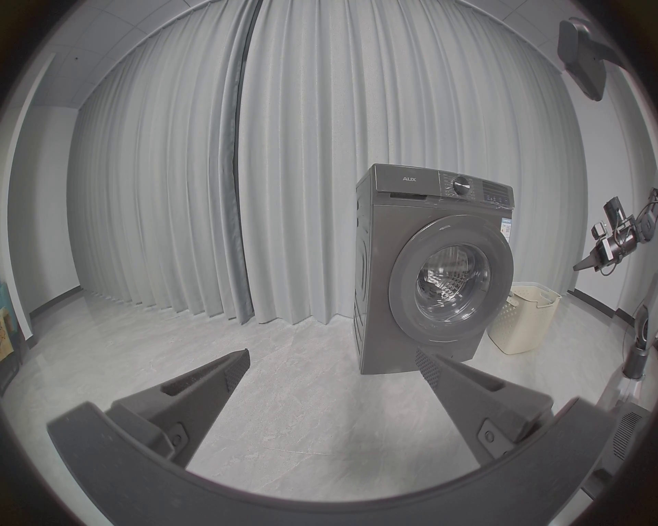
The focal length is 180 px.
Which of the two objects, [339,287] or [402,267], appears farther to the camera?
[339,287]

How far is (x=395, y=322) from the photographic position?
0.61 meters

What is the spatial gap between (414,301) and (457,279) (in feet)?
0.96

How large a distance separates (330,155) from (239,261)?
800mm

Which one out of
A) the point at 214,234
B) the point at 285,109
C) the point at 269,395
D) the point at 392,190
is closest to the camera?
the point at 392,190

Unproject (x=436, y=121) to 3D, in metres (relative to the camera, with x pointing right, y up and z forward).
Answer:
(0.653, 0.852, 0.786)

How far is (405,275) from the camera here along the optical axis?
1.761 ft

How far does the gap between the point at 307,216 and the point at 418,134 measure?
801 mm

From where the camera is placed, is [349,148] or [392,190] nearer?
[392,190]

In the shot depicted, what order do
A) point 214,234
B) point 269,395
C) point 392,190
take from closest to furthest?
point 392,190, point 269,395, point 214,234

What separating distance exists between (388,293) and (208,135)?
1.24m

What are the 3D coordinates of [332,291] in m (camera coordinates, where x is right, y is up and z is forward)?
(0.025, -0.185, 1.103)

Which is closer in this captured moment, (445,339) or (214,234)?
(445,339)

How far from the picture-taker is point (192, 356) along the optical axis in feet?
2.49

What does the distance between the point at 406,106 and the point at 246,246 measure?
49.22 inches

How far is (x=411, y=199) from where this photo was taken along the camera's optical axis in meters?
0.49

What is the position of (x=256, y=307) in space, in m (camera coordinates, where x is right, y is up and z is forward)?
(-0.448, -0.282, 1.050)

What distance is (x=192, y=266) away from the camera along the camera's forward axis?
1.04m

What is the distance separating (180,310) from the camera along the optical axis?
1.16 metres

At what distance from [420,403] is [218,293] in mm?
1299

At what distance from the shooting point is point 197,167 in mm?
836

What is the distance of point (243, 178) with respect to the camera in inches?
32.77

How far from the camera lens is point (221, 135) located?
2.460 ft
